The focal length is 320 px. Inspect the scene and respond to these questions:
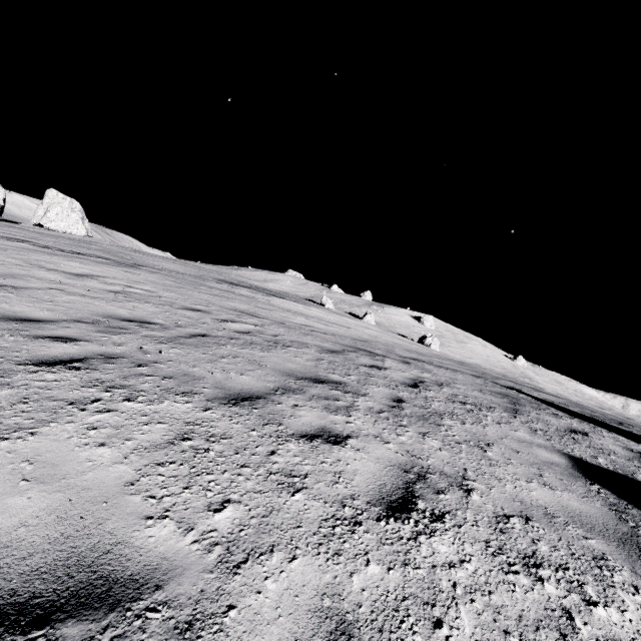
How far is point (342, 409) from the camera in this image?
444cm

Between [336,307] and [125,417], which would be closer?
[125,417]

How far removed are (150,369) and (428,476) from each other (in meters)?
3.60

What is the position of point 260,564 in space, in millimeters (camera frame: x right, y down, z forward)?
(-358, 1466, 1927)

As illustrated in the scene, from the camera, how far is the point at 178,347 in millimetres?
5492

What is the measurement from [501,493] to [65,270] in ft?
40.4

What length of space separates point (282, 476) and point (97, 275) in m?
10.7

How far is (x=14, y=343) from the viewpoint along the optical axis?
13.6 feet

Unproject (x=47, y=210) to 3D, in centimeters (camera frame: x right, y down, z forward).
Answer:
(-3970, -1595, 4662)

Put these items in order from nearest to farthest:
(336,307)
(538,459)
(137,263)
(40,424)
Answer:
(40,424), (538,459), (137,263), (336,307)

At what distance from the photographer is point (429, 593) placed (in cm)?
199

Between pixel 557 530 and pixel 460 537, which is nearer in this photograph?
pixel 460 537

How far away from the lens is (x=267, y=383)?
4707 mm

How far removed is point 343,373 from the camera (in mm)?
6270

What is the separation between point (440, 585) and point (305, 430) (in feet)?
6.02

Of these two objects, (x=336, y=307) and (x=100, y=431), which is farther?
(x=336, y=307)

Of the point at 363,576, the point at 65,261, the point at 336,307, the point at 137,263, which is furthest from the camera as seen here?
the point at 336,307

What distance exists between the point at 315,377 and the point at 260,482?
3.03m

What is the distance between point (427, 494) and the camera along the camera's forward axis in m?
2.92

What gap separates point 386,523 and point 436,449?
1719 millimetres

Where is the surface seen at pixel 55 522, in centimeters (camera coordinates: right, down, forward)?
(-157, 119, 189)

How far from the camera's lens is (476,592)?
207 centimetres

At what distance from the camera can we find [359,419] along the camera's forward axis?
4.25 metres
